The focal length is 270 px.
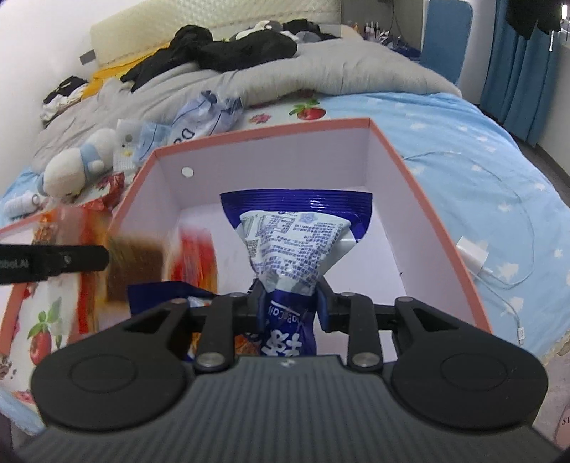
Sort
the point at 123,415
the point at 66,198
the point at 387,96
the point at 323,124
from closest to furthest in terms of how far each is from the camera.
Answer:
the point at 123,415
the point at 323,124
the point at 66,198
the point at 387,96

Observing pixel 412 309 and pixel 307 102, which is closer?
pixel 412 309

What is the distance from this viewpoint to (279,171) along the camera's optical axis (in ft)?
1.207

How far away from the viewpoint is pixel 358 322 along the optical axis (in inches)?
2.99

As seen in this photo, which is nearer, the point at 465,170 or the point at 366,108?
the point at 465,170

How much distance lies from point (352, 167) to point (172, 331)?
1.119ft

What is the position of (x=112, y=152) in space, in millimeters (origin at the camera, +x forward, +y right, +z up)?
(486, -399, 155)

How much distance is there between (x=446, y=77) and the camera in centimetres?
117.3

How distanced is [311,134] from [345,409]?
328 millimetres

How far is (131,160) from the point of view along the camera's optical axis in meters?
0.497

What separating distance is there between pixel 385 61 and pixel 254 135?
1.869 ft

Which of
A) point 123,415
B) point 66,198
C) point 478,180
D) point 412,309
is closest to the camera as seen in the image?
point 123,415

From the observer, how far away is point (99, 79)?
49.08 inches

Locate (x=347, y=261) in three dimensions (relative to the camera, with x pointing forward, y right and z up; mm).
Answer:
(306, 69, -48)

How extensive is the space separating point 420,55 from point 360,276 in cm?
171.3

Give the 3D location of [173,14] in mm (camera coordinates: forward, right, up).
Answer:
(1230, -769, 1385)

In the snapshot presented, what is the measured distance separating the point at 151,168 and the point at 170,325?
302 millimetres

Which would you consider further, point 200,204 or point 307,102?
point 307,102

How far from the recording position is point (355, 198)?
13.9cm

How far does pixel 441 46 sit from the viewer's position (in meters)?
1.107

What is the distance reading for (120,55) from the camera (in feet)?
4.288

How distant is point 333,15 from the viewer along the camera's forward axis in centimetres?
139.5

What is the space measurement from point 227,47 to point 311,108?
1.405 feet
